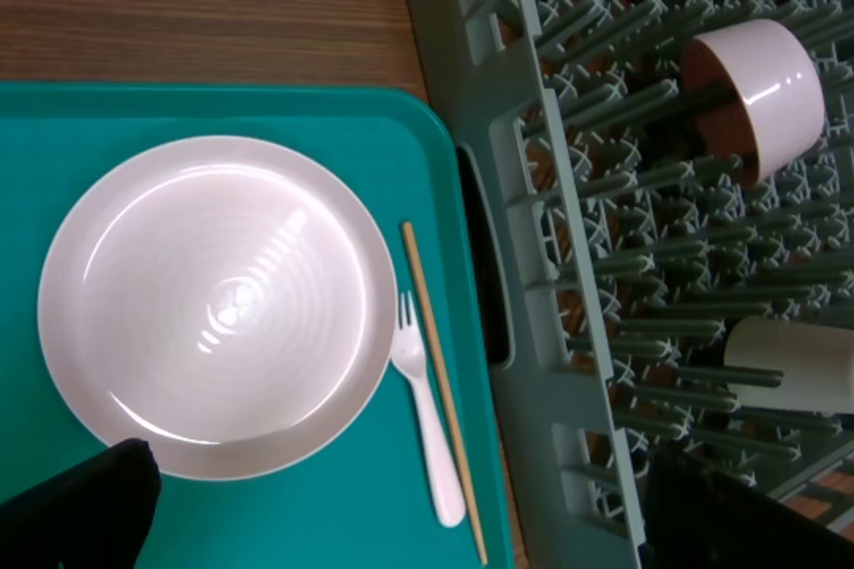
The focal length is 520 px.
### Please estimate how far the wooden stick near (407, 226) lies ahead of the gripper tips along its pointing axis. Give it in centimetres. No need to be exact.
Approximately 25 centimetres

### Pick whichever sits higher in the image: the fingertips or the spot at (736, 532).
The fingertips

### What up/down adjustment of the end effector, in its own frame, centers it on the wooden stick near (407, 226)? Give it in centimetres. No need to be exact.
Down 4 centimetres

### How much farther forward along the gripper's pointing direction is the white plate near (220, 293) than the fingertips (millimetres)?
Approximately 188 millimetres

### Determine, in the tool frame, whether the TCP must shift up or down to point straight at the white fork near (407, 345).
Down

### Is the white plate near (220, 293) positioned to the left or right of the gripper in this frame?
Left

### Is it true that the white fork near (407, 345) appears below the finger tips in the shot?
No

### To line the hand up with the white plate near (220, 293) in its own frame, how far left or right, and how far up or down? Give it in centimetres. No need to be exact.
Left 10 centimetres, down 6 centimetres

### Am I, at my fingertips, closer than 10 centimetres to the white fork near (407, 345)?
No

